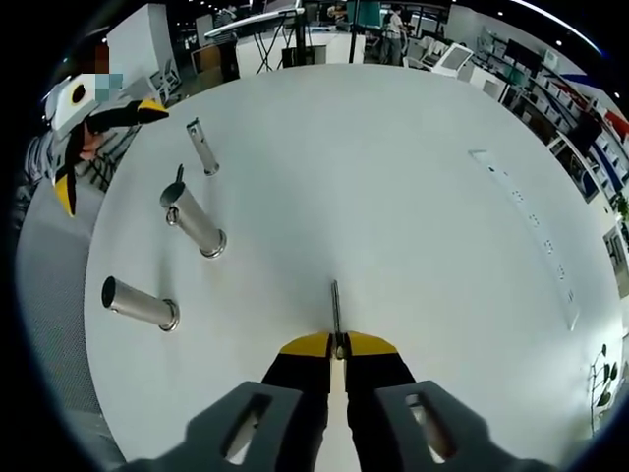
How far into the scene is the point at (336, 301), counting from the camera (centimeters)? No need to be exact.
13
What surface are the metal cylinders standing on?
A smooth white tabletop.
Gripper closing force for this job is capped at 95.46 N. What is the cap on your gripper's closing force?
The closing force is capped at 95.46 N.
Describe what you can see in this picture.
A gripper with yellow-tipped fingers holds a thin metal rod over a white table, with three metal cylinders to the left, a white power strip to the right, another yellow-tipped gripper at the upper left and a cluttered office-like room behind.
